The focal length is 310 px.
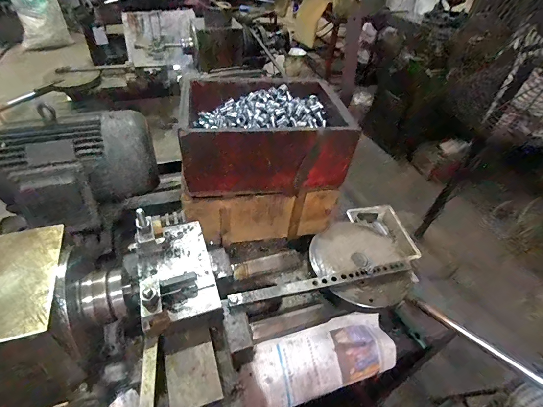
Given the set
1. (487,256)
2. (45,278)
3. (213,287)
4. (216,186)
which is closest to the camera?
(45,278)

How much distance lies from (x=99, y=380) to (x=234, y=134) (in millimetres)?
438

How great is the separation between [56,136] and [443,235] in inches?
68.40

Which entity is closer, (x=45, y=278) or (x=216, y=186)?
(x=45, y=278)

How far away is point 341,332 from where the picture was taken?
603 mm

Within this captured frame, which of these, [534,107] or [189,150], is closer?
[189,150]

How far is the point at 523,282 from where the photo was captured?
162.6cm

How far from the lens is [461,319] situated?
169.3 centimetres

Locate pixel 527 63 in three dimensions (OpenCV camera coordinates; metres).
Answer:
(0.863, -0.474, 1.096)

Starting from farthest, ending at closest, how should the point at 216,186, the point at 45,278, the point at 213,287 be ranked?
the point at 216,186 → the point at 213,287 → the point at 45,278

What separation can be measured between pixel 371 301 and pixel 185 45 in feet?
3.79

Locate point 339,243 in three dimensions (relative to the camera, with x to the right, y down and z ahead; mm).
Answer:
(133, 79, 621)

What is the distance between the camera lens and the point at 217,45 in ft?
3.88

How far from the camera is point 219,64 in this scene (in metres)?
1.21

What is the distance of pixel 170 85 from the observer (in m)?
1.16

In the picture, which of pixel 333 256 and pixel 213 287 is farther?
pixel 333 256

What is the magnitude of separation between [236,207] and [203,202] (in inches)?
2.91

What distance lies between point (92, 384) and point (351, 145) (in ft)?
1.92

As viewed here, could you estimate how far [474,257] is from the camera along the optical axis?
1663 millimetres

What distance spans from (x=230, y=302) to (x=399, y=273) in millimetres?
310

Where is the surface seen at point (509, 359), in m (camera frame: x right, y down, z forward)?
(0.371, 0.244, 0.505)

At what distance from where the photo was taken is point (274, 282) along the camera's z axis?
23.64 inches

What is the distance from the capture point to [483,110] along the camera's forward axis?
135.9 cm
